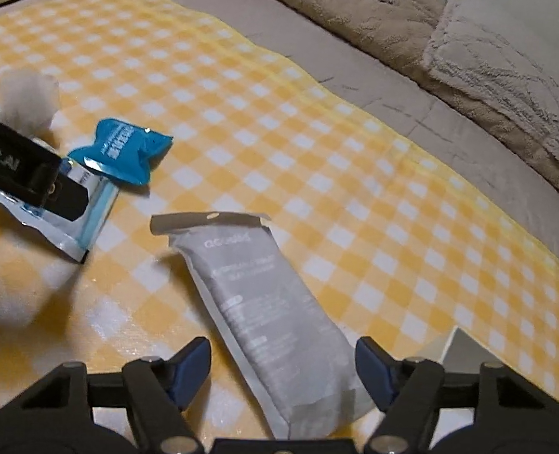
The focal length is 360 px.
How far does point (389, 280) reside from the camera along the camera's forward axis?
25.0 cm

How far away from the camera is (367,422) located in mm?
171

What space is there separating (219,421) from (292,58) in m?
0.455

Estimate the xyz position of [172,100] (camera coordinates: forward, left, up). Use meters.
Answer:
(0.310, 0.100, 0.119)

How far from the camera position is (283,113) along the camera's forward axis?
0.353 m

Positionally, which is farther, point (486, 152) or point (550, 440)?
point (486, 152)

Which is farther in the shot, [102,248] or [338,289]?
[338,289]

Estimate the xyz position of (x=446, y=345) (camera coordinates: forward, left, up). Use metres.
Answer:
(0.157, -0.083, -0.058)

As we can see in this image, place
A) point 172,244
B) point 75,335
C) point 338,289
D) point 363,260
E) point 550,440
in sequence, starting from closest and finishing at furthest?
point 550,440, point 75,335, point 172,244, point 338,289, point 363,260

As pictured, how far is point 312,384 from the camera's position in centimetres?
16.2

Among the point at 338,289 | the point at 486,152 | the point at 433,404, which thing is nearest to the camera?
the point at 433,404

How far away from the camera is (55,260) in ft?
0.586

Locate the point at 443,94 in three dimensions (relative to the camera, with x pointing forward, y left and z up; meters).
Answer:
(0.585, -0.301, 0.252)

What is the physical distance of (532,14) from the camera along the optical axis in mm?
663

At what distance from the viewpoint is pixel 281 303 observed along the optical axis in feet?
0.613

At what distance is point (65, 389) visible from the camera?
0.232 ft

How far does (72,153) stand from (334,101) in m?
0.301

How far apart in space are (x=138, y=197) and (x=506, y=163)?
1.828 ft

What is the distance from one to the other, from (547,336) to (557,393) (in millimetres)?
59

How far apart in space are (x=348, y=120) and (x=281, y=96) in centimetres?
8.0

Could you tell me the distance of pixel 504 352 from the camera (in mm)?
235

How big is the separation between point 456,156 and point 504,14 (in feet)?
1.758

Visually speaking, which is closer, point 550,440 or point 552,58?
point 550,440
